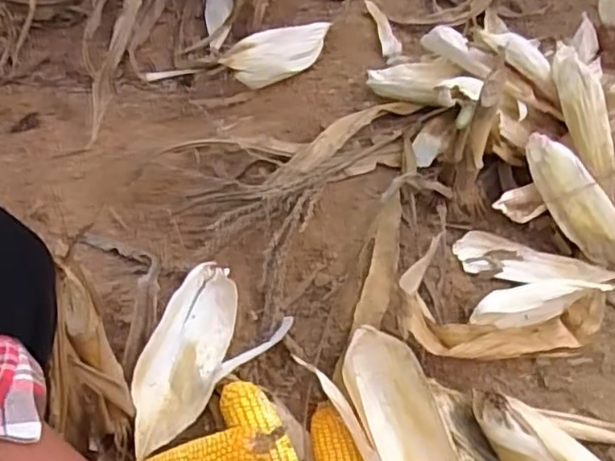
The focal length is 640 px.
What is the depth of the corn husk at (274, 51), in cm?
106.7
